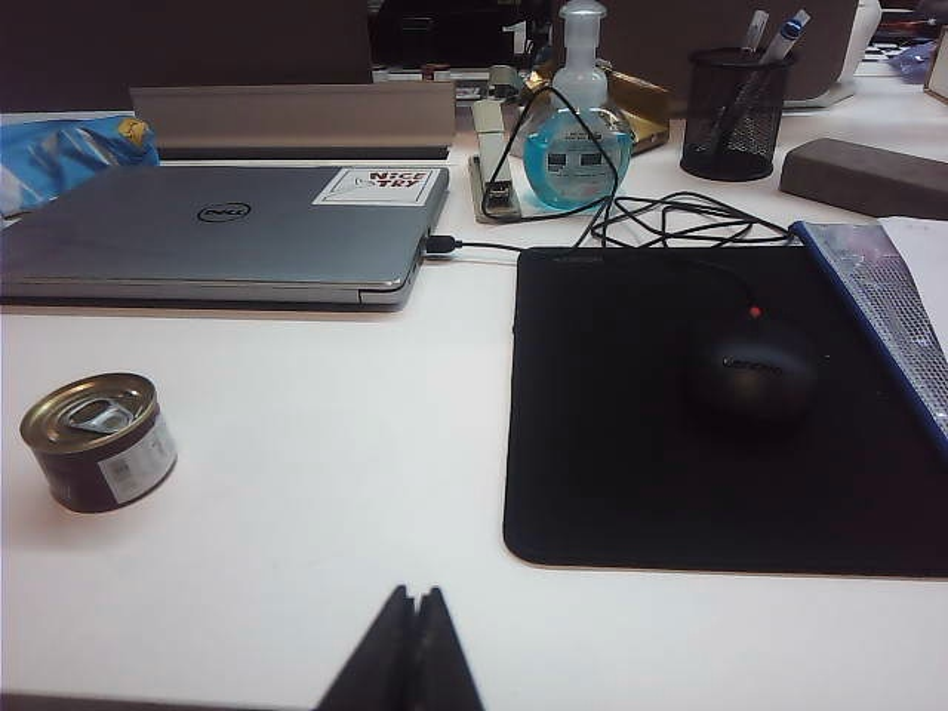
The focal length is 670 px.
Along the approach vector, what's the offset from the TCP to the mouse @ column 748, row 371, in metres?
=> 0.207 m
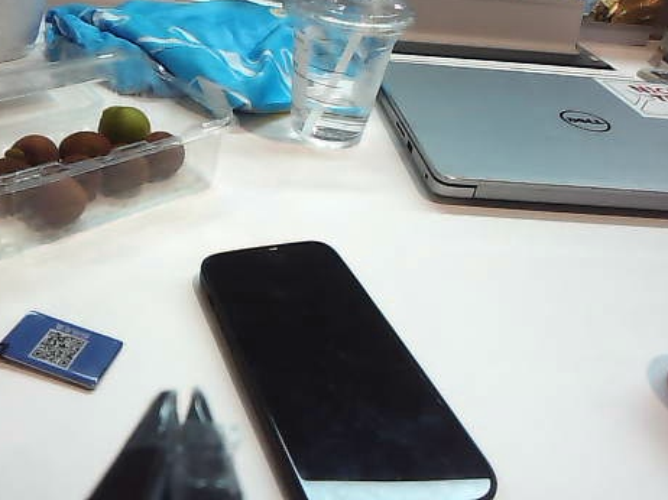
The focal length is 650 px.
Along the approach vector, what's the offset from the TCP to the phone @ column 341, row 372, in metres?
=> 0.149 m
